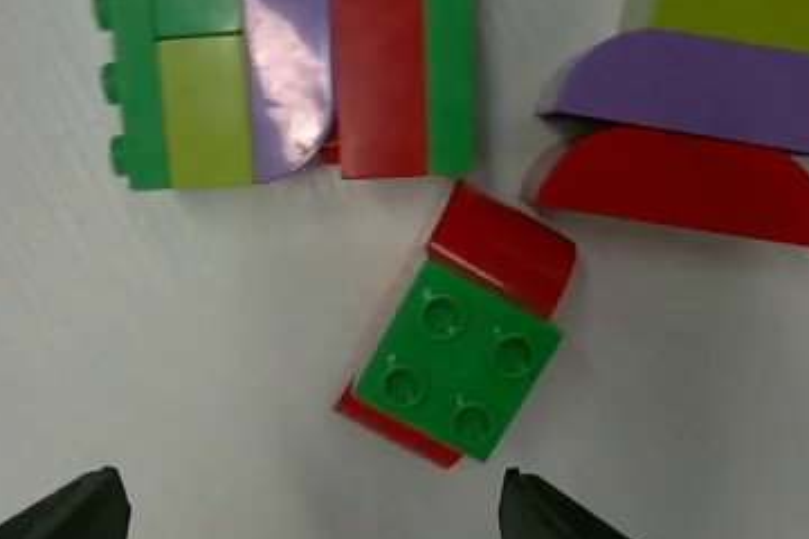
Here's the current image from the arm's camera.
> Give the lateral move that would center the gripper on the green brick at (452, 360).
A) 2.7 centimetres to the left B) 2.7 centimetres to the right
B
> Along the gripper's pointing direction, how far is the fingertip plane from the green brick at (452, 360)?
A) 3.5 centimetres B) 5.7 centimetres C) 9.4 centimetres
A
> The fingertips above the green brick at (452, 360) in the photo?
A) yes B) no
B
